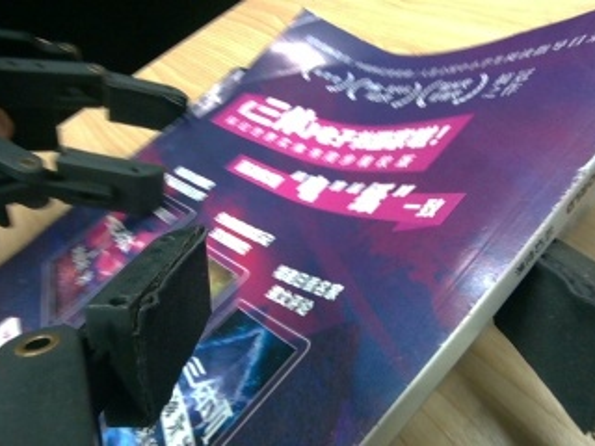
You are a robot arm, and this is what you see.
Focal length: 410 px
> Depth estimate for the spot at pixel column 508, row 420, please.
The spot at pixel column 508, row 420 appears at a camera distance of 11.4 centimetres.
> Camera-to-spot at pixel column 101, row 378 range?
The depth of the spot at pixel column 101, row 378 is 6.5 centimetres.
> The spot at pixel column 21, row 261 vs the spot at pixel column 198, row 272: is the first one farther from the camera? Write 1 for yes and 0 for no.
1
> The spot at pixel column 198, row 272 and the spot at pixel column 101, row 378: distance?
The distance separating the spot at pixel column 198, row 272 and the spot at pixel column 101, row 378 is roughly 3.0 centimetres.
